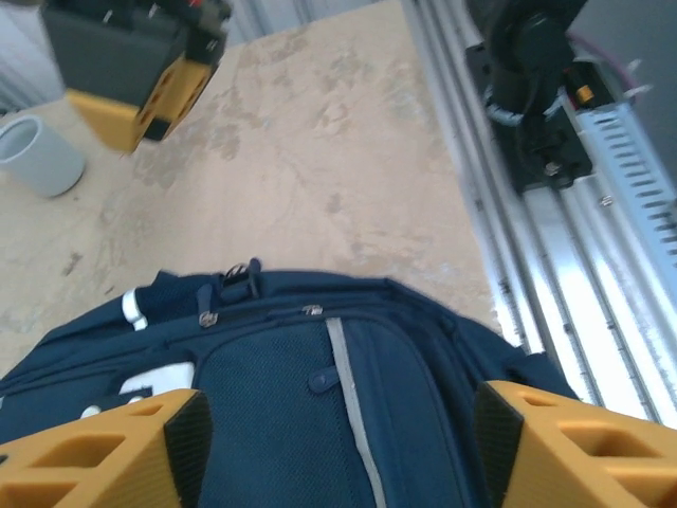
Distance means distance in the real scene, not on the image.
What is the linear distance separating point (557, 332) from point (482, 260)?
0.08 metres

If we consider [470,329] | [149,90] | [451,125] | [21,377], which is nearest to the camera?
[149,90]

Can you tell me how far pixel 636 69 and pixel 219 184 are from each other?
1.469 ft

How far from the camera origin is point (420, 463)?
0.23 m

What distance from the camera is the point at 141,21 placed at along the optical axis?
7.72 inches

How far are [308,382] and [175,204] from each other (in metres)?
0.30

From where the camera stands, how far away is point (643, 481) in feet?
0.19

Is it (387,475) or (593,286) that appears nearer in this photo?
(387,475)

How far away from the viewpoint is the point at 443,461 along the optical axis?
0.768ft

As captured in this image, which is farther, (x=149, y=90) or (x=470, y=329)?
(x=470, y=329)

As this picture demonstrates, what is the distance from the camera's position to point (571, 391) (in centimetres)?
25.2

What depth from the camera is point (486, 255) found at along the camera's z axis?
35.5cm

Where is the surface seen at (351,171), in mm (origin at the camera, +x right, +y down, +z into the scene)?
(18, -83, 432)

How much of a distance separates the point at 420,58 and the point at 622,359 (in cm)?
38.0

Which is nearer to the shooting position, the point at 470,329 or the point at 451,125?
the point at 470,329

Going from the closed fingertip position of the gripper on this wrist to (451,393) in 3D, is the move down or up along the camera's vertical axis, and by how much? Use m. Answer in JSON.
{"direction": "down", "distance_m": 0.051}

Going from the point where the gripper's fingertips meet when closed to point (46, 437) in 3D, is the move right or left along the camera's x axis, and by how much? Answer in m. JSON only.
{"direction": "left", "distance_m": 0.049}

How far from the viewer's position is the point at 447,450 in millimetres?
236

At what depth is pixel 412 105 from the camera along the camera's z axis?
45.7cm

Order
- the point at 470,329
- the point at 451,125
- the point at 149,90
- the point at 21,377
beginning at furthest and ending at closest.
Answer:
the point at 451,125, the point at 21,377, the point at 470,329, the point at 149,90

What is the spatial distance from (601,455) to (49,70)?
86.5 cm

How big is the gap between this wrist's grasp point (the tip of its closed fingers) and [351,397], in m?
0.17

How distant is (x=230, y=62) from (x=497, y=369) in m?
0.53

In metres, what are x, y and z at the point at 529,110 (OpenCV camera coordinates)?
(0.179, -0.129, 0.376)

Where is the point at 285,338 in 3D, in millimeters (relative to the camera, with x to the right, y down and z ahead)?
(-33, 59, 281)

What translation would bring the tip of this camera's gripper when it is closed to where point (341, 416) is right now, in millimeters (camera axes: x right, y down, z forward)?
(4, 70, 166)

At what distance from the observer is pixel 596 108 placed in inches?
15.55
